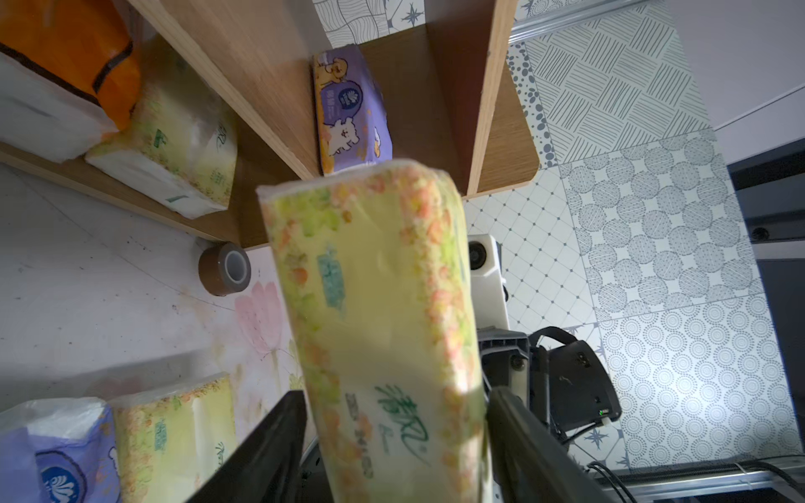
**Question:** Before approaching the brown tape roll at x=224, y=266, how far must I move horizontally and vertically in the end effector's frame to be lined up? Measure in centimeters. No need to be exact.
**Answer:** The gripper should go 20 cm to the left and 8 cm down.

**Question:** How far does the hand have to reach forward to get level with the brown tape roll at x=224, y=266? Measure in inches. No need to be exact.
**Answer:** 9 in ahead.

